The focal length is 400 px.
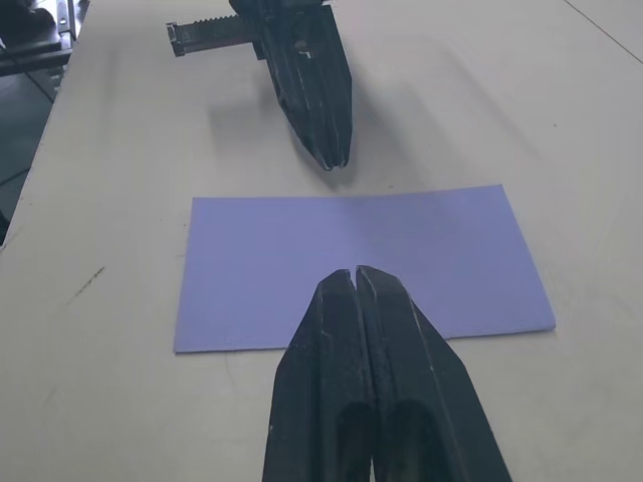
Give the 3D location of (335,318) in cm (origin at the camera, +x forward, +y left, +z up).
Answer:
(7.2, -0.2, -1.5)

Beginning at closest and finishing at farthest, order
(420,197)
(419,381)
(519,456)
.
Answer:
(419,381) < (519,456) < (420,197)

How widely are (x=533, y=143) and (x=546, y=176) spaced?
2.6 centimetres

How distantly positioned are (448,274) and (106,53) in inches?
10.08

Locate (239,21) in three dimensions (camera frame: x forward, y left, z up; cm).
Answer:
(19.4, 4.1, 10.8)

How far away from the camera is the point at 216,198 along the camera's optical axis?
190 millimetres

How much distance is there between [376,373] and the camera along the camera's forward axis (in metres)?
0.062

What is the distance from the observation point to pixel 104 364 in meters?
0.146

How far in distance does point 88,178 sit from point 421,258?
0.167 m

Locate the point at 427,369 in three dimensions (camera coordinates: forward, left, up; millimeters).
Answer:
(63, -17, -21)

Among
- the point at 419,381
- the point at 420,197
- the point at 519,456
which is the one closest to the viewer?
the point at 419,381

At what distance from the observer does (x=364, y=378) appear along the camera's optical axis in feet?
0.198

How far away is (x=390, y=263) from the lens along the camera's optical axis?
17.1 centimetres

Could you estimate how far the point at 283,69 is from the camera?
0.183m

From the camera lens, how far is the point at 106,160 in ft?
0.668

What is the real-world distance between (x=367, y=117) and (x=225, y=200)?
9.6 cm

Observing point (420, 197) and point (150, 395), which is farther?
point (420, 197)

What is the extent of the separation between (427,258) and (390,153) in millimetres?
67

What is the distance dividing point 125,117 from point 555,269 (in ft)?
0.772

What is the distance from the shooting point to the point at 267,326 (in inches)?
6.01

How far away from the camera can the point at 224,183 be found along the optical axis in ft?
0.645

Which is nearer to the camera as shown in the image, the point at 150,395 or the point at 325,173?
the point at 150,395

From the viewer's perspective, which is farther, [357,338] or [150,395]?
[150,395]
